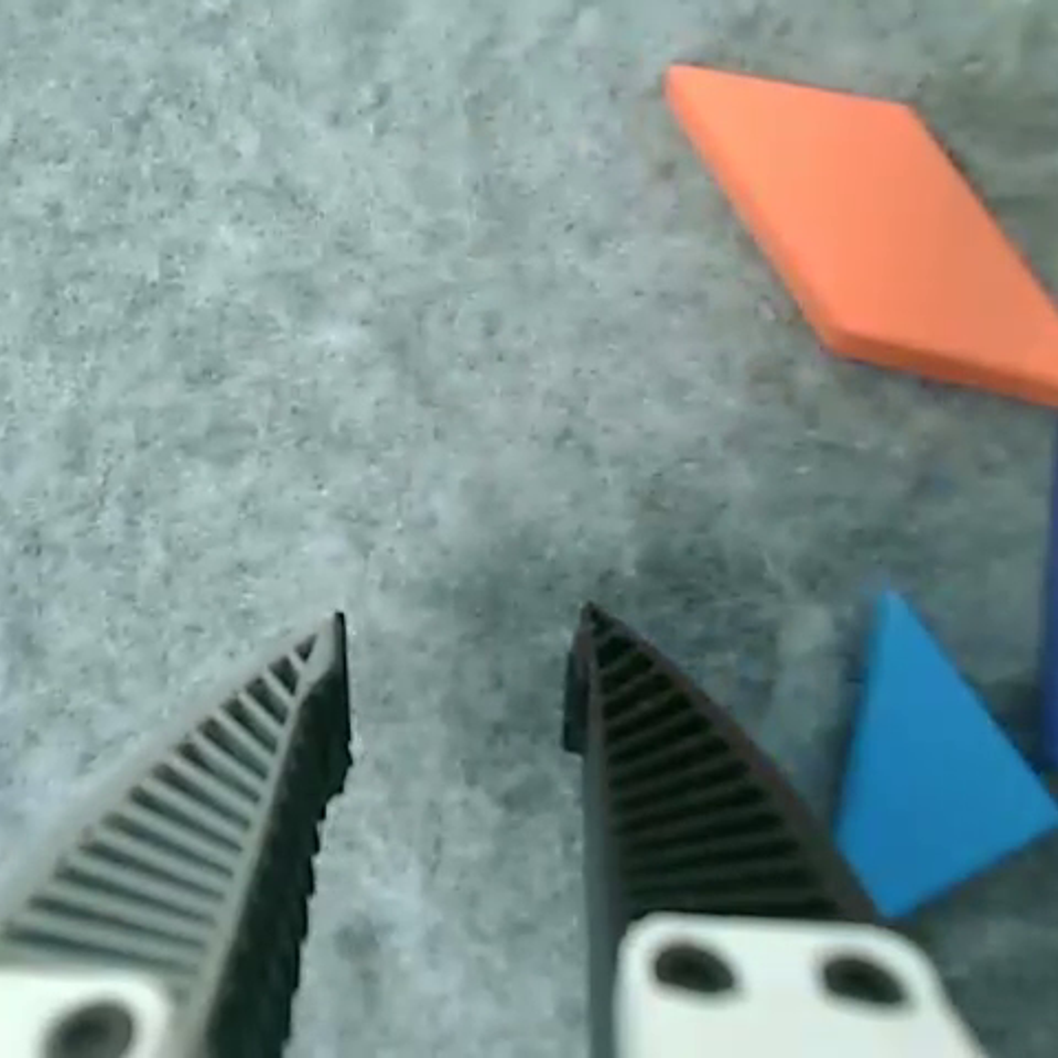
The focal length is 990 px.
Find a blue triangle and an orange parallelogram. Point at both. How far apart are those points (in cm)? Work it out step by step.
Blue triangle: at (942, 799), depth: about 12.6 cm
Orange parallelogram: at (893, 258), depth: about 13.5 cm
Gap in the image plane: about 7.0 cm
Depth gap = 13.5 - 12.6 = 0.9 cm
Total distance = sqrt(gap in the image plane^2 + depth gap^2) = sqrt(7.0^2 + 0.9^2) = 7.1 cm
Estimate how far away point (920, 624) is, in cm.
12.9
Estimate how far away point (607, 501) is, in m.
0.149
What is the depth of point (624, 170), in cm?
15.6
